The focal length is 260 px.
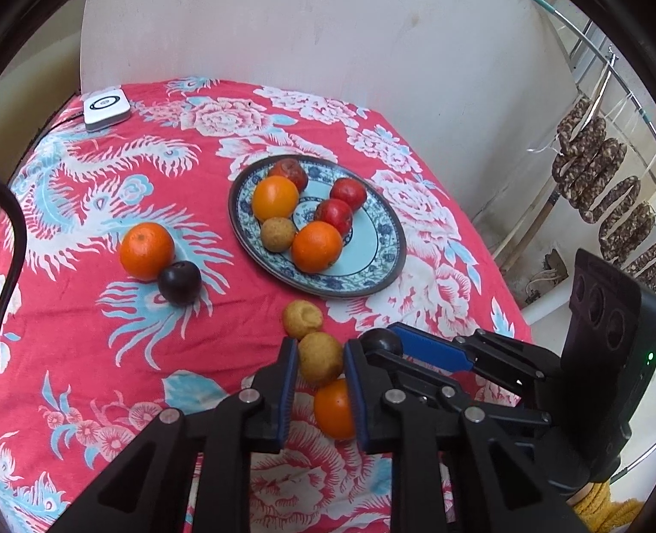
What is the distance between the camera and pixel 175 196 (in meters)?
0.175

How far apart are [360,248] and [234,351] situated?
0.418ft

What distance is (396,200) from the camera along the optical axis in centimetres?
28.4

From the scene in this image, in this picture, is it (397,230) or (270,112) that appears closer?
(397,230)

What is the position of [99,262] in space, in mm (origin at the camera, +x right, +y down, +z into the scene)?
(-148, -5, 123)

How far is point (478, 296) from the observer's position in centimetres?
25.7

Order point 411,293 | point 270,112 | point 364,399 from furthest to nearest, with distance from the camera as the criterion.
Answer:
point 270,112 > point 411,293 > point 364,399

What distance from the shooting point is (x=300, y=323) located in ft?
0.465

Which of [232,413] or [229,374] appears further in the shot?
[229,374]

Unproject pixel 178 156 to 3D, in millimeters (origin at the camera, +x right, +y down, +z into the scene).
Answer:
(-135, -103, 197)

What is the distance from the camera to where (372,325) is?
182 mm

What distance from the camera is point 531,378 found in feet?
0.382

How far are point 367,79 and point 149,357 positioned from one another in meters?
0.519

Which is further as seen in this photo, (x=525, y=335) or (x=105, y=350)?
(x=525, y=335)

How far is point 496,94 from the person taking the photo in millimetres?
474

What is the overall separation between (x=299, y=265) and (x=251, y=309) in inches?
1.58

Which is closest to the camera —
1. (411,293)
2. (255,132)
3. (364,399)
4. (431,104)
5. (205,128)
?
(364,399)

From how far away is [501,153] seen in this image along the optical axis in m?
0.702

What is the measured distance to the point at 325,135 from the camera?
315 millimetres

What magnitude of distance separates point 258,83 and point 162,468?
469 mm

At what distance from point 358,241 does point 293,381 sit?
5.56 inches

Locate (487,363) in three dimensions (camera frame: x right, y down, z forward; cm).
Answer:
(10.3, 6.0, 13.8)

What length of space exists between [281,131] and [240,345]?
25.0 cm
